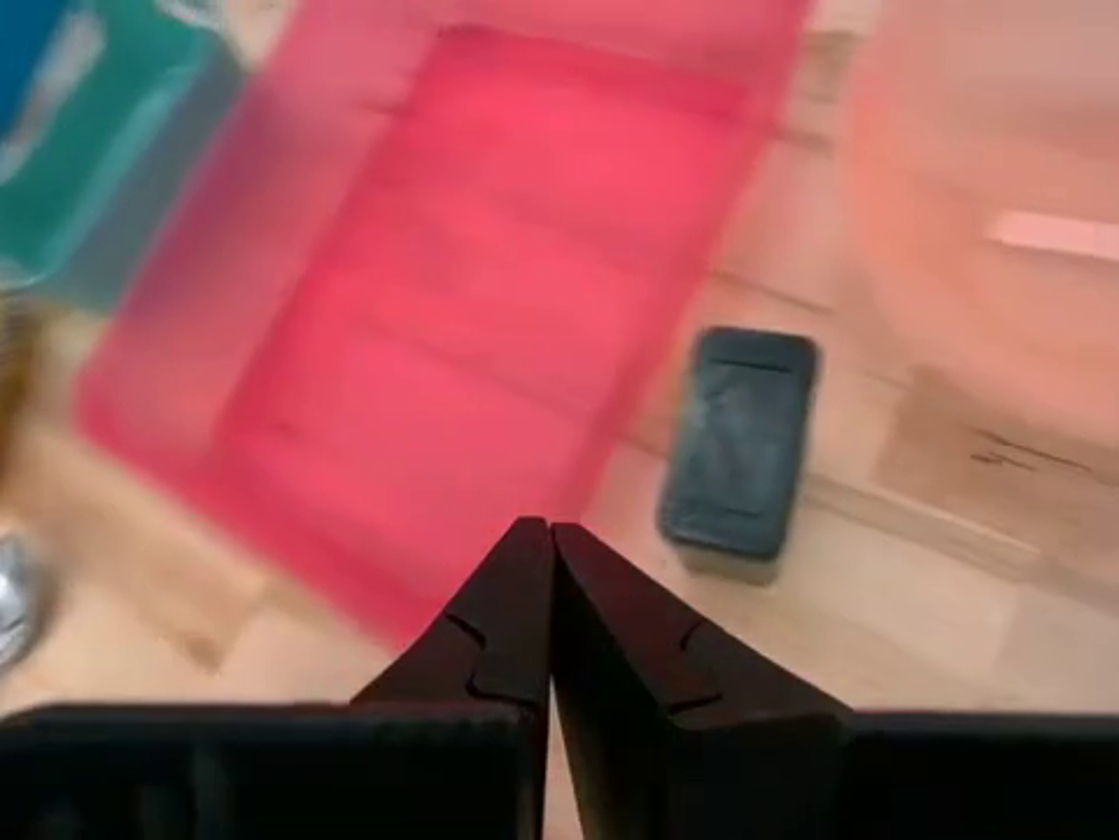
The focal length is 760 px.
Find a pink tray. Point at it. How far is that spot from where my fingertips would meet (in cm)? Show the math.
Where the fingertips would meet: at (555, 553), depth ≈ 10.9 cm
Pink tray: at (416, 283), depth ≈ 32.7 cm
Forward = object depth − fingertip depth = 32.7 − 10.9 = 21.8 cm
Right of the fingertips ≈ -3.9 cm
Down from the fingertips ≈ -7.9 cm
Straight-line distance = √(forward² + right² + down²) = √(21.8² + (-3.9)² + (-7.9)²) = 23.5 cm
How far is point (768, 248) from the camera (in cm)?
28.2
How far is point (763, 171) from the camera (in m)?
0.29
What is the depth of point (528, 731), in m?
0.04
